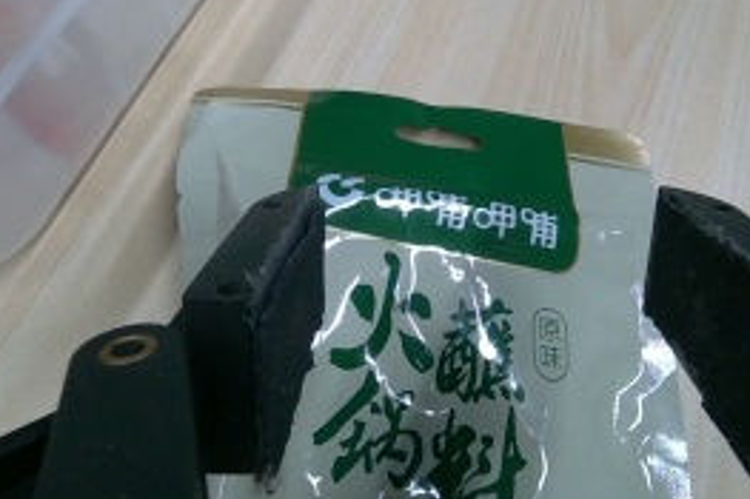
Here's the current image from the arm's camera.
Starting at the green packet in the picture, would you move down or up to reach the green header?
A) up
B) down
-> A
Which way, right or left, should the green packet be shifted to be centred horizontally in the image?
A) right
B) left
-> B
